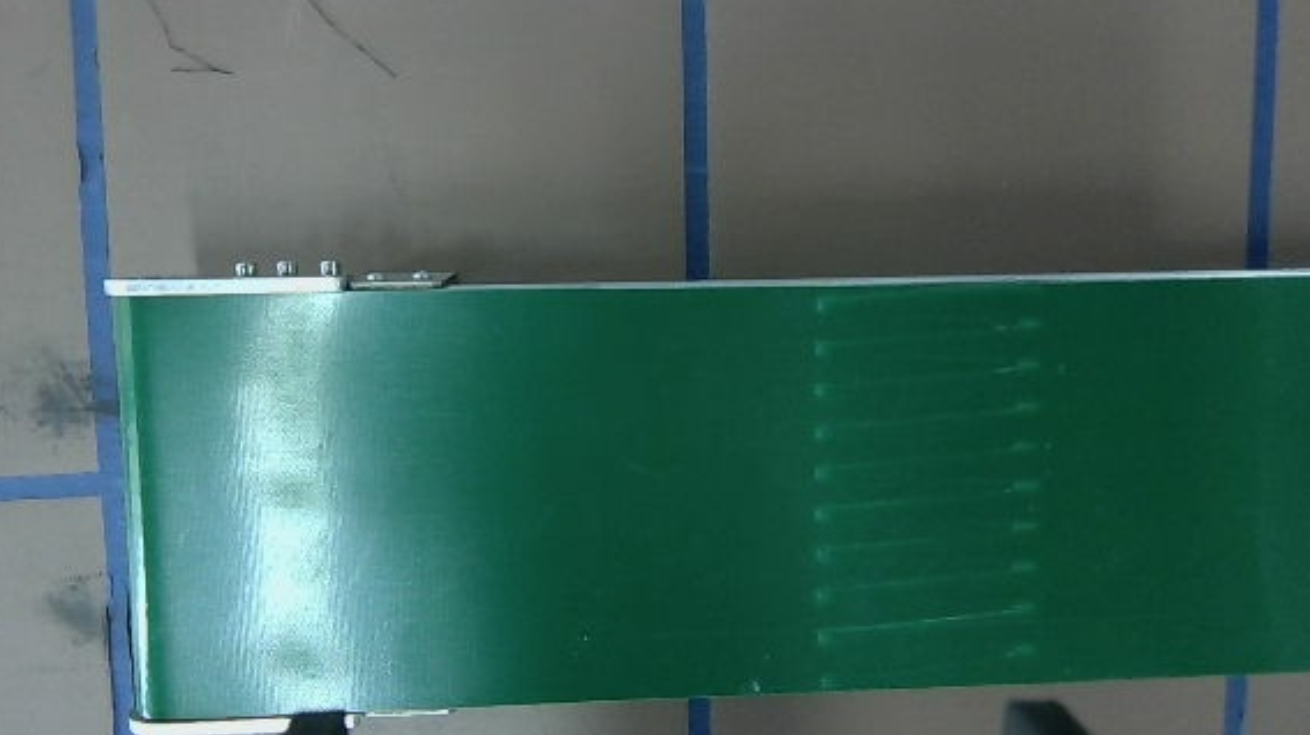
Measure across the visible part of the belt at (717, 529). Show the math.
True size ≈ 14.6 cm
Endpoints: (716, 287), (719, 694)
Size in pixels = sqrt((719 - 716)^2 + (694 - 287)^2) = 407 px
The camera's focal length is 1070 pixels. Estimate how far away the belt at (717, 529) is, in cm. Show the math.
Distance from the camera = focal length * true size / size in pixels = 1070 * 14.6 / 407 = 38.4 cm
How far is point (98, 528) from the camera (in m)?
0.44
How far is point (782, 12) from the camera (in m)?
0.44
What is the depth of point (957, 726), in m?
0.47
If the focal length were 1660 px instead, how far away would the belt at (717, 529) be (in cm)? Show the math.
Distance from the camera = focal length * true size / size in pixels = 1660 * 14.6 / 407 = 59.5 cm
